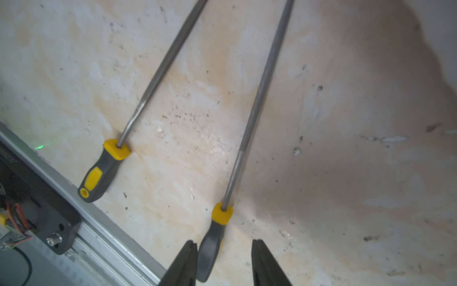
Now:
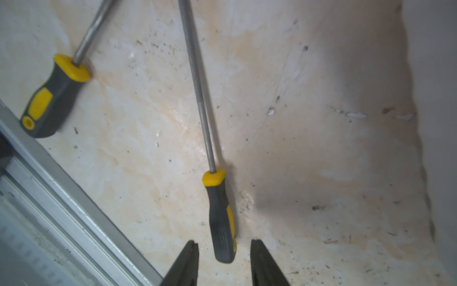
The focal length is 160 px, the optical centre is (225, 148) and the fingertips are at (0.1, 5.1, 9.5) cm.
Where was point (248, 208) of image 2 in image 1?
[292, 246]
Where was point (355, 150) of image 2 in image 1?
[401, 173]
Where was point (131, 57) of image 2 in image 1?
[159, 130]
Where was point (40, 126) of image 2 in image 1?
[93, 194]
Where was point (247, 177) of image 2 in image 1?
[284, 216]
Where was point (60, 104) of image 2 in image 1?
[107, 176]
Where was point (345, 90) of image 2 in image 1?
[374, 118]
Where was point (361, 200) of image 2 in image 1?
[424, 225]
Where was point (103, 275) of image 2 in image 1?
out of view
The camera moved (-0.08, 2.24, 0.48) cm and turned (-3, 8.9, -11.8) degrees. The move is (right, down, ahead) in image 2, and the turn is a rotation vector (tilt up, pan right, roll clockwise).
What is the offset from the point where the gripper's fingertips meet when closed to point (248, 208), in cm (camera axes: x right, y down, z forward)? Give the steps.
Match in image 1: (292, 246)
Lens distortion: small
Corrected for the turn = (292, 246) rotated by (3, -8.9, 11.8) degrees = (244, 239)
Parallax in y = 239 - 208 = 31 px
Pixels from centre = 239 - 148 = 91 px
Depth = (focal length * move down - pixels from centre * move ahead) / parallax = (160 * 2.24 - 91 * 0.48) / 31 = (358.4 - 43.68) / 31 = 314.72 / 31 = 10.2 cm
Right of the camera ≈ 1.5 cm
Down from the camera ≈ 3.5 cm
From the fingertips = (right, down, depth) - fingertips = (1.5, 3.5, 10.2) - (0.1, 5.1, 9.5) = (1.4, -1.6, 0.7) cm
Is that point where the fingertips would close? maybe
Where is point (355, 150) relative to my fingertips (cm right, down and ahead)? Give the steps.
Match in image 1: (401, 173)
Lens distortion: small
Corrected for the turn = (401, 173) rotated by (3, -8.9, 11.8) degrees = (346, 190)
Parallax in y = 190 - 150 = 40 px
Pixels from centre = 190 - 148 = 42 px
Depth = (focal length * move down - pixels from centre * move ahead) / parallax = (160 * 2.24 - 42 * 0.48) / 40 = (358.4 - 20.16) / 40 = 338.24 / 40 = 8.5 cm
Right of the camera = (x - centre x) * depth / focal length = (355 - 225) * 8.5 / 160 = 6.9 cm
Down from the camera = (y - centre y) * depth / focal length = (150 - 148) * 8.5 / 160 = 0.1 cm
From the fingertips = (right, down, depth) - fingertips = (6.9, 0.1, 8.5) - (0.1, 5.1, 9.5) = (6.8, -5.0, -1.0) cm
Is that point where the fingertips would close? no
